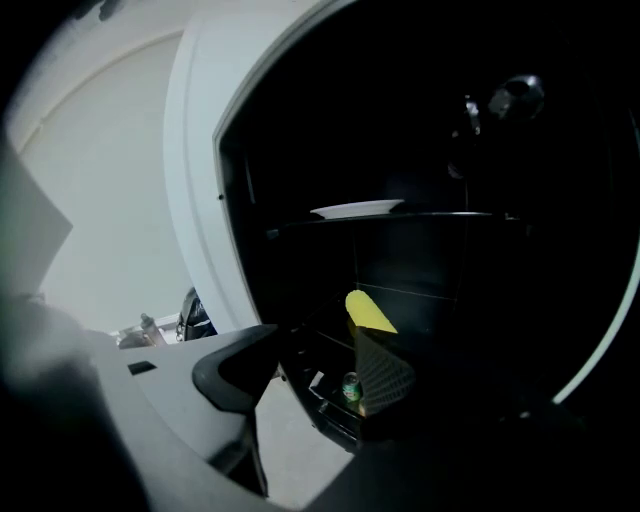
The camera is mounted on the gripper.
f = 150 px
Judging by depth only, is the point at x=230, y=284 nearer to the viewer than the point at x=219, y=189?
no
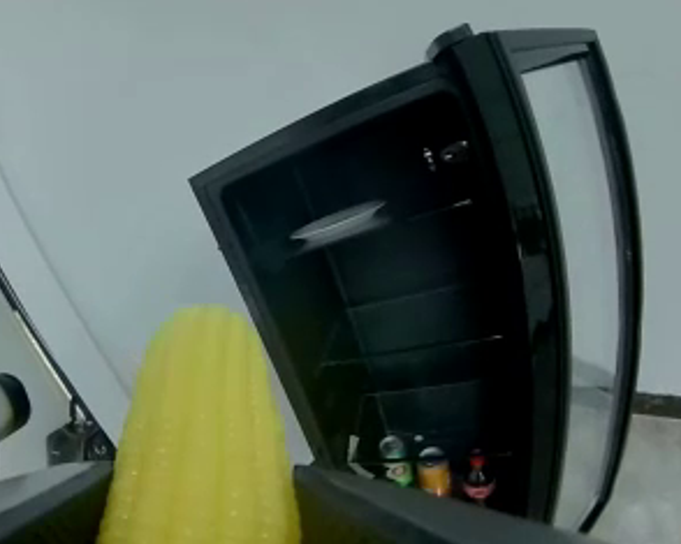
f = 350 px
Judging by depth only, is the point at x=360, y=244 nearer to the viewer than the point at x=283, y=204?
no
